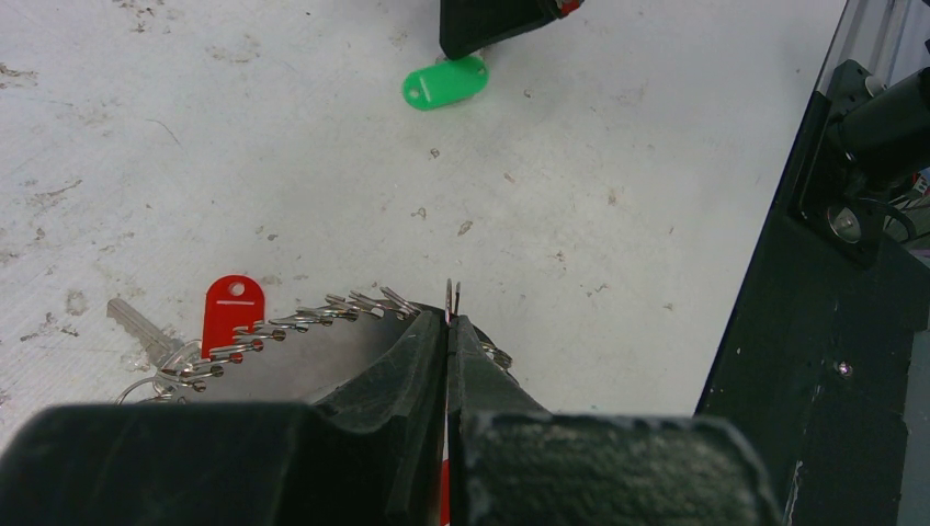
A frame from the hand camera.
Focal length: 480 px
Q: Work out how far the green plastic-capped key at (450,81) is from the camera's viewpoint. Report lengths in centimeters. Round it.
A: Close to 26cm.
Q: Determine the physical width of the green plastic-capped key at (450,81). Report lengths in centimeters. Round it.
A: Roughly 2cm.
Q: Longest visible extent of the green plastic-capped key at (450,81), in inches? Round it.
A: I make the green plastic-capped key at (450,81) about 2in.
